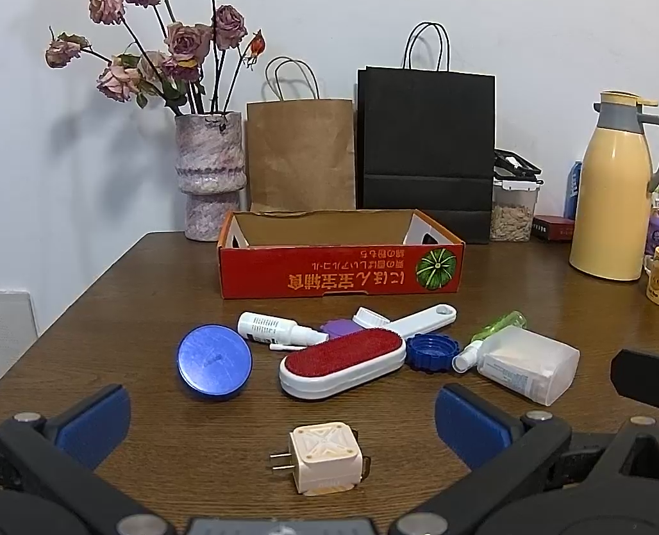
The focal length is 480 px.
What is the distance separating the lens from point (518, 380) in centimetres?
40.2

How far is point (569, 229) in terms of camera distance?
3.022 feet

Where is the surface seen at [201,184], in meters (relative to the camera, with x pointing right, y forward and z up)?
(-0.226, 0.824, 0.148)

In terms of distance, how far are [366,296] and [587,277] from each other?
1.310 ft

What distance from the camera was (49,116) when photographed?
0.88 m

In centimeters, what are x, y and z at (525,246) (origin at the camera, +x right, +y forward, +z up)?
(38.6, 88.2, 4.0)

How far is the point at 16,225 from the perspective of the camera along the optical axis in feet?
3.11

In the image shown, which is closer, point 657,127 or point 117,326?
point 117,326

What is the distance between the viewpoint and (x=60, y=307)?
1018 millimetres

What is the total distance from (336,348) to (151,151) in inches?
27.18

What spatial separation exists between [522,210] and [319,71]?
0.49 meters

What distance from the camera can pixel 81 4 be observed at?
804mm

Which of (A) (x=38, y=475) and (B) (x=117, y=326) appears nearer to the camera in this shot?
(A) (x=38, y=475)

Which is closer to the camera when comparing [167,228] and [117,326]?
[117,326]

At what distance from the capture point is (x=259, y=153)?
2.947 feet

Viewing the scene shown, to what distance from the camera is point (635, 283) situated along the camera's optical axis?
0.70 m

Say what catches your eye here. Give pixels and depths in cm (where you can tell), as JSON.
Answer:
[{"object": "green spray bottle", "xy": [469, 356], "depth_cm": 43.7}, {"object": "clear plastic case", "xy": [527, 365]}, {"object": "blue cap", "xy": [433, 353], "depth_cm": 44.4}, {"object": "blue round lid", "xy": [215, 362], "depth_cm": 39.6}, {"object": "cream plug adapter", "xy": [327, 459], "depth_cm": 28.8}, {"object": "black bag", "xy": [426, 150], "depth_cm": 84.8}]

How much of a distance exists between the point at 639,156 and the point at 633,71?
18.15 inches
